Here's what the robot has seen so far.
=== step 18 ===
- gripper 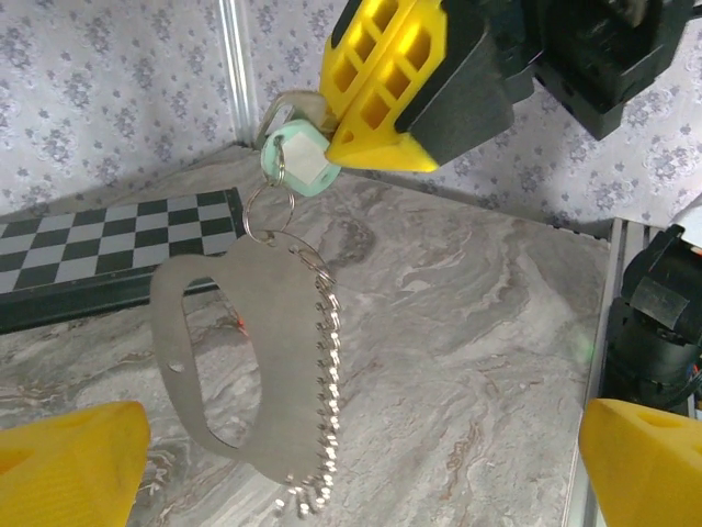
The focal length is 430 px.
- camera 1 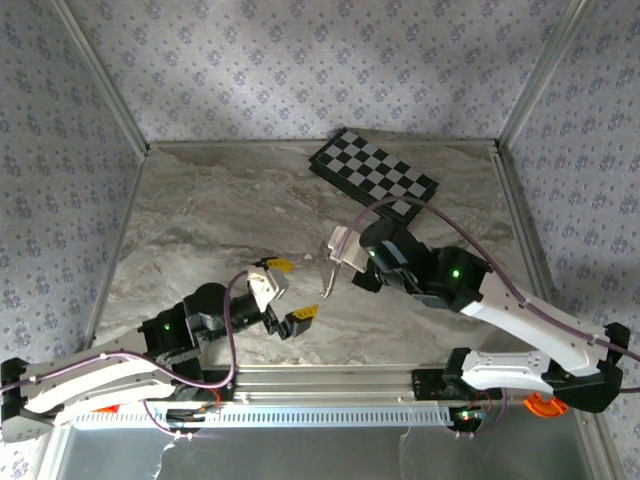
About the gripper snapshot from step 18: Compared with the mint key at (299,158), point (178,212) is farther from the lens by 44 cm.
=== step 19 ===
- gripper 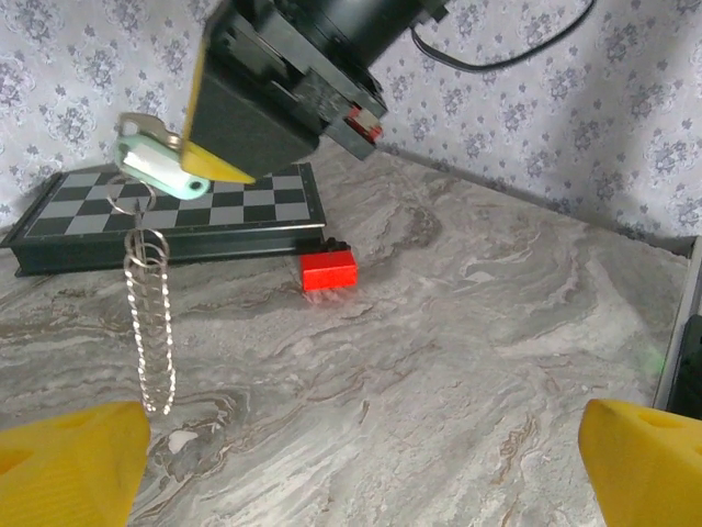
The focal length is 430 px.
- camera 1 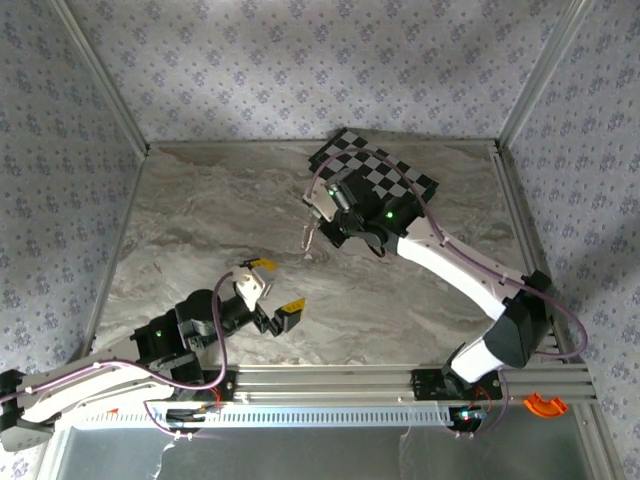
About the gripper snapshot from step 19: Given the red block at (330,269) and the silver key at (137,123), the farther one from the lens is the red block.
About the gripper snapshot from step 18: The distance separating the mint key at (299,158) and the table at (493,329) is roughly 38 cm.
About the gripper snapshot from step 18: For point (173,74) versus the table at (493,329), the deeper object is point (173,74).
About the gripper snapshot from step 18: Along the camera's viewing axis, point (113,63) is 66 cm out.
